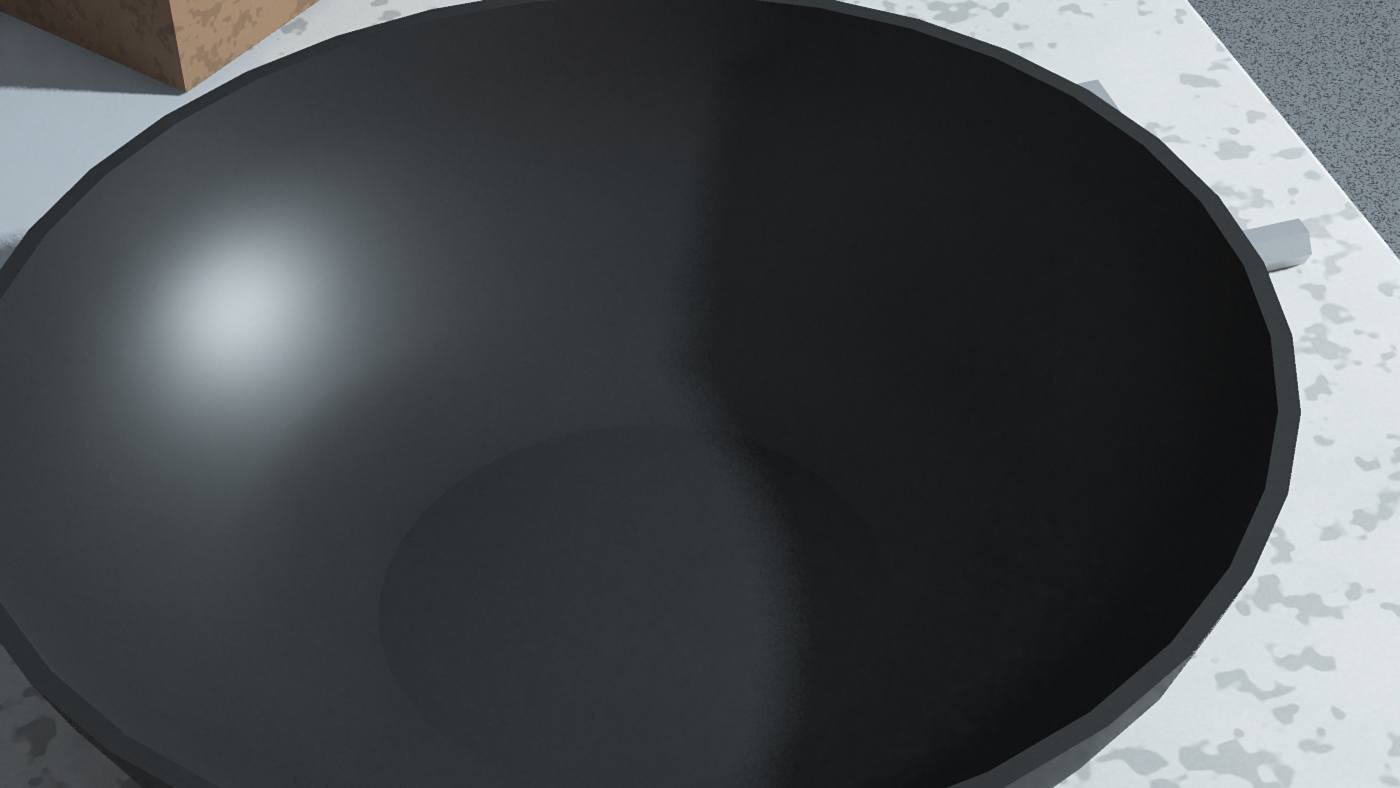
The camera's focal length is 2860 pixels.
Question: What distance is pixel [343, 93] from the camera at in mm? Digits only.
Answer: 454

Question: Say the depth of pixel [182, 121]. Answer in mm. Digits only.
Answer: 438

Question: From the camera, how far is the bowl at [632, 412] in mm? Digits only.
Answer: 454

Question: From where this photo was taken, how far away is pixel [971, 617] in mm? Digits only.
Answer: 416

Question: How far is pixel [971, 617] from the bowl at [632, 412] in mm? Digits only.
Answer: 70

